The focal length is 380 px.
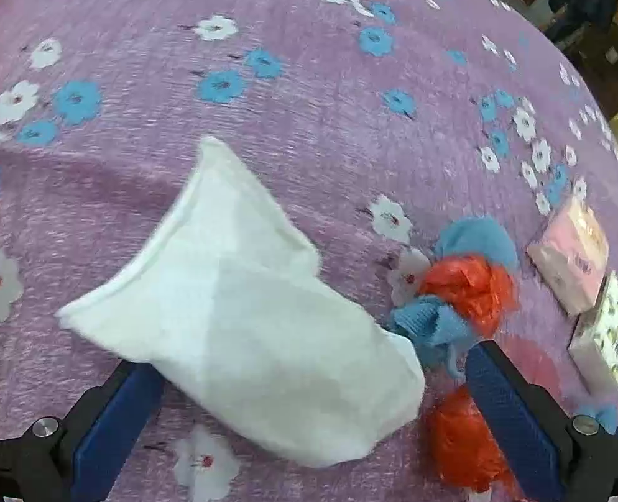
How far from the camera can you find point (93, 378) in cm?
8.8

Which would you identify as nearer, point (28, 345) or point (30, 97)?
point (28, 345)

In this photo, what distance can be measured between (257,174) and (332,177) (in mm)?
30

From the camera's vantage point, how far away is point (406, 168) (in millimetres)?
166

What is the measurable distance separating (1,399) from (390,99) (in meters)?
0.202

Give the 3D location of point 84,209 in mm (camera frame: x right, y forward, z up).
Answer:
(-68, 103, 12)

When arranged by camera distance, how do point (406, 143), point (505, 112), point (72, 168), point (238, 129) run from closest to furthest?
point (72, 168), point (238, 129), point (406, 143), point (505, 112)

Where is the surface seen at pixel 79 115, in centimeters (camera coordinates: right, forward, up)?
(-8.3, 11.6, 4.8)

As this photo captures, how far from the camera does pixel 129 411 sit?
7.8 cm

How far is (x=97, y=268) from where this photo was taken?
0.099 m

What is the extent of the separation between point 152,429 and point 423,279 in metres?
0.104

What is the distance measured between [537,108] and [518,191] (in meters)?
0.134

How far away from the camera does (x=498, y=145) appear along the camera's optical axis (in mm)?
210

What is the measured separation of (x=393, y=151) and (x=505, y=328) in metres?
0.092

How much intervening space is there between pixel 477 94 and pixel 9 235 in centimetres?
26.5

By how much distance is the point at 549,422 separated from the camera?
67 millimetres

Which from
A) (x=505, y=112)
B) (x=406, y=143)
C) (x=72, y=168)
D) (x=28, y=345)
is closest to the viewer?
(x=28, y=345)

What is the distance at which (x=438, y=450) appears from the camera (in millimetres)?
111

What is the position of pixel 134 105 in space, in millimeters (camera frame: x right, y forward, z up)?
(-64, 126, 53)

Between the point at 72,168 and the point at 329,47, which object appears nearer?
the point at 72,168

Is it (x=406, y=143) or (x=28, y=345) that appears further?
(x=406, y=143)

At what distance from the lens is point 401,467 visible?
0.356 feet

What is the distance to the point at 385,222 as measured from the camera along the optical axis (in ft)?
0.481
